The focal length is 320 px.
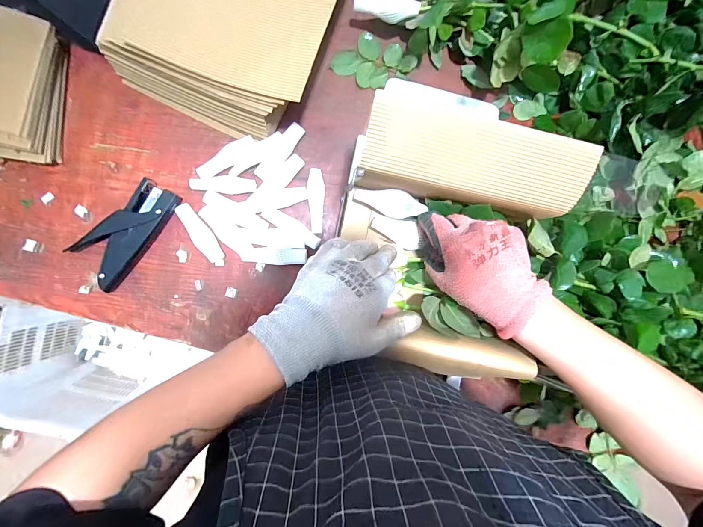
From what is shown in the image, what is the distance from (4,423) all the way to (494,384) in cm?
127.4

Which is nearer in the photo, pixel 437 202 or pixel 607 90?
pixel 437 202

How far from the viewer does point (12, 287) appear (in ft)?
1.396

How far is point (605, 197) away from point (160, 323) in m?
0.700

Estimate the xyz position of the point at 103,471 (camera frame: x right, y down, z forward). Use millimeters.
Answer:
(-166, 140, 213)

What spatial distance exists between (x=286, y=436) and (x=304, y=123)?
39.8cm

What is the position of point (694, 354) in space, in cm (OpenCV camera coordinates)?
(42.7, 11.3, 39.6)

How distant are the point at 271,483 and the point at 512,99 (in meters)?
0.571

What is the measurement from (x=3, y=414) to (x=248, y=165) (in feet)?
3.615

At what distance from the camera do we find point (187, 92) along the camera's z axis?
1.320ft

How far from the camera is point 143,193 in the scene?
1.374 feet

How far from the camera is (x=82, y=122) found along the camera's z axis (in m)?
0.430

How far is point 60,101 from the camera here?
0.417 m

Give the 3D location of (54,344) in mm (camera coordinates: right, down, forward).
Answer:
(-1006, 275, 1078)

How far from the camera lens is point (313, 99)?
45.8 centimetres

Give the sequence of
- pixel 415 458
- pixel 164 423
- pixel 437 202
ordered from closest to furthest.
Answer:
pixel 415 458 → pixel 164 423 → pixel 437 202

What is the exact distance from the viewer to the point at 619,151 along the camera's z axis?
502mm

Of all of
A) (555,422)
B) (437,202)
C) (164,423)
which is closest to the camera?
(164,423)

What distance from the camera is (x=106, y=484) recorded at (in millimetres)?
210

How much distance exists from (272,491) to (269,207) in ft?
1.150

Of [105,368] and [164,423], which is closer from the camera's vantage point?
[164,423]

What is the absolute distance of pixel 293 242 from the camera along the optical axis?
0.446 metres

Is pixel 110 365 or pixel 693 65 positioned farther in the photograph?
pixel 110 365
